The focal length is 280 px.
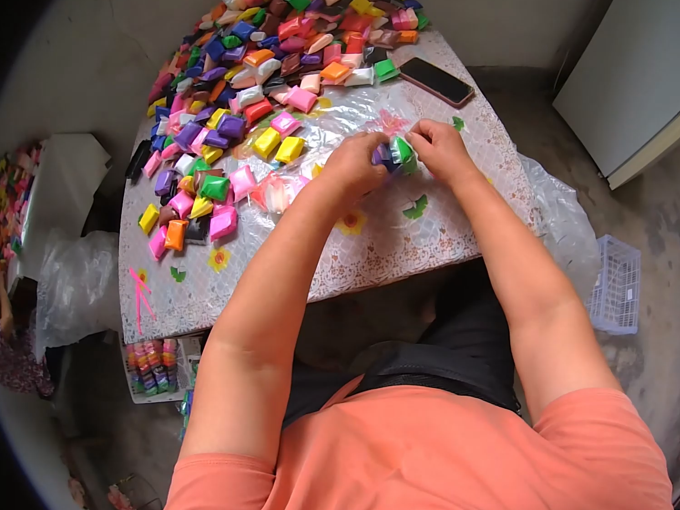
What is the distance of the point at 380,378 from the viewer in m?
0.379

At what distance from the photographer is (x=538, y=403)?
177 millimetres

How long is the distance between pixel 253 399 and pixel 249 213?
1.213 feet

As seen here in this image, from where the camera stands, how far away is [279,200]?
42.4 centimetres

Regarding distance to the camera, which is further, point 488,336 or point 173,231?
point 173,231

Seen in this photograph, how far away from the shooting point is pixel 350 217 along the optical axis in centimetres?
45.7

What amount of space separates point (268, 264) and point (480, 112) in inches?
19.86

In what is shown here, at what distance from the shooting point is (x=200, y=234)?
1.623 ft

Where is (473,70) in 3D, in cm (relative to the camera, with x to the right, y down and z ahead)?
(63.0, -95.9, 108.6)

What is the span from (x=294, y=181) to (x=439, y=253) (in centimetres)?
25.6

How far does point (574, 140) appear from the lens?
1124 mm

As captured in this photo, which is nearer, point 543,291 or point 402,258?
point 543,291

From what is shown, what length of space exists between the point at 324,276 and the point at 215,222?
23.3 centimetres

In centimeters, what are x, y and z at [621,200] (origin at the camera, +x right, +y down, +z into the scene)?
(164.9, -34.7, 101.7)

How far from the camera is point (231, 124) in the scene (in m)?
0.524

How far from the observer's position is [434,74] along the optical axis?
75.0cm

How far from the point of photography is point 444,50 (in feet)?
1.763

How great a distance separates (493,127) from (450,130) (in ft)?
0.682

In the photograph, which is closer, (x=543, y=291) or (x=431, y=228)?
(x=543, y=291)

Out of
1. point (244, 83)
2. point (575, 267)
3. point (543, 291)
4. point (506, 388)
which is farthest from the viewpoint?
point (244, 83)

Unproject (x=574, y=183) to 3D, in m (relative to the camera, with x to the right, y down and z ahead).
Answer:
(1.218, -0.396, 1.065)

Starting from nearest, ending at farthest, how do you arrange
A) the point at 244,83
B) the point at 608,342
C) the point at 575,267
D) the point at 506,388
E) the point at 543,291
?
the point at 543,291
the point at 506,388
the point at 575,267
the point at 244,83
the point at 608,342

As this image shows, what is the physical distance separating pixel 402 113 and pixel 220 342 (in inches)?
19.63
